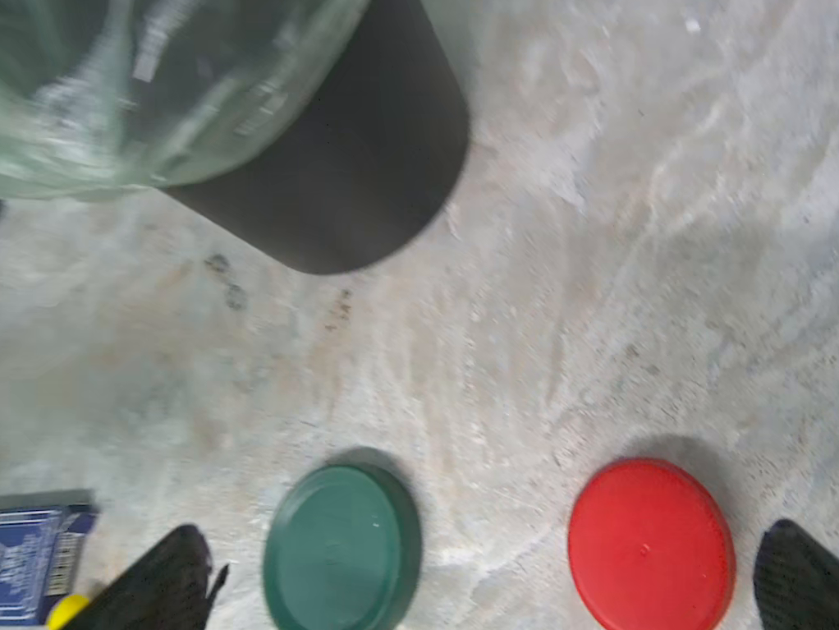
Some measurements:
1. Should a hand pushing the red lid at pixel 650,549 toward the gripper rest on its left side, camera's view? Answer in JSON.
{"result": "no"}
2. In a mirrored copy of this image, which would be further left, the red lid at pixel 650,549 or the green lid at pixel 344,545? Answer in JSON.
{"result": "the red lid"}
